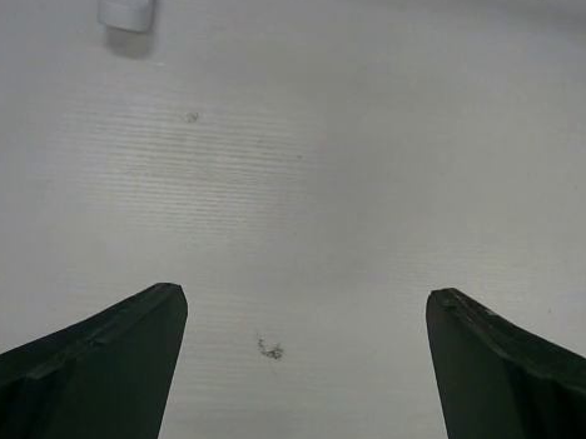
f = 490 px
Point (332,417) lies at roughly 30.4 cm from the camera.
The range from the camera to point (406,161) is 34.4 cm.
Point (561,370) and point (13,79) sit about 35.2 cm from each other.
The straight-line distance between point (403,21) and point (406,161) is 10.9 cm.
